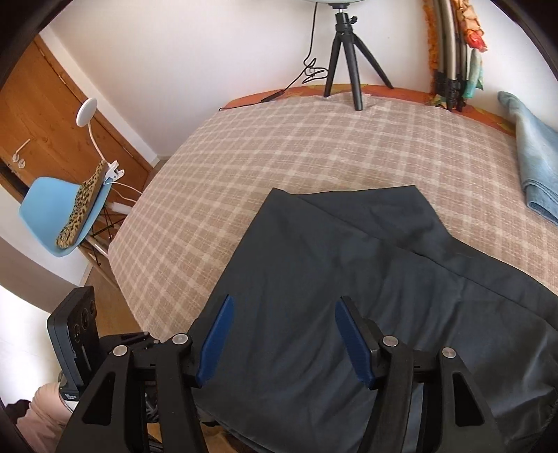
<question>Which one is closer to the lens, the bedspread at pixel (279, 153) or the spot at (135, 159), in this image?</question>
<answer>The bedspread at pixel (279, 153)</answer>
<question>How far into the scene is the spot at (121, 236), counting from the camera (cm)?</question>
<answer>44.6 centimetres</answer>
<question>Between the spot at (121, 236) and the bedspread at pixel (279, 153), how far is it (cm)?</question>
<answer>44.9 centimetres</answer>
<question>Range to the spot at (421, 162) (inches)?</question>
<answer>9.1 inches</answer>
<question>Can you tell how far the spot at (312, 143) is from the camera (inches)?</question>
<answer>12.3 inches</answer>
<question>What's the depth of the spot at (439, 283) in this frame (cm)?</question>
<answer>14.7 centimetres</answer>
